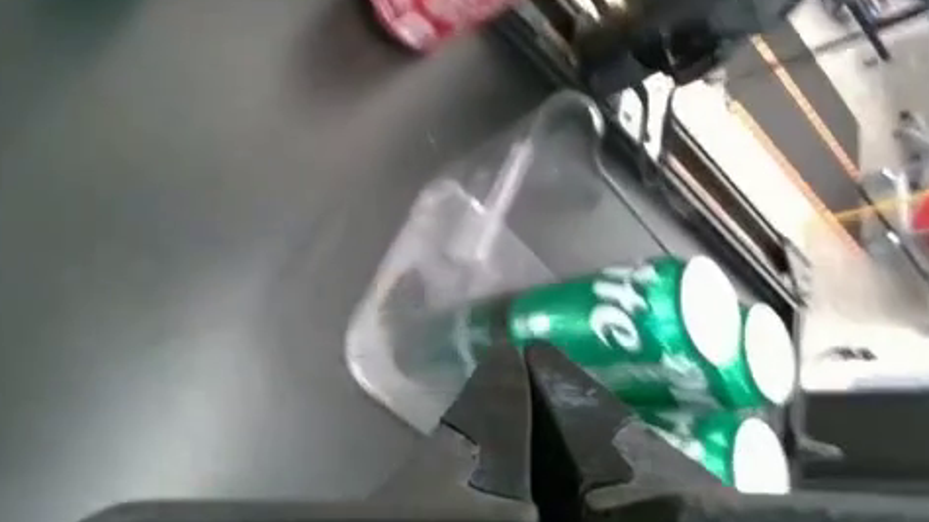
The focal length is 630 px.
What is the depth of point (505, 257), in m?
0.416
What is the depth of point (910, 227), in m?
3.188
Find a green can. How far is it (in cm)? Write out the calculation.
Location: (642, 319)
Edges: (456, 331), (740, 331)
Size in the image = 740 - 456 = 284 px
True size ≈ 15.6 cm
Distance from the camera = focal length * true size / size in the image = 630 * 15.6 / 284 = 34.6 cm
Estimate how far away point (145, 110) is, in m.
0.284
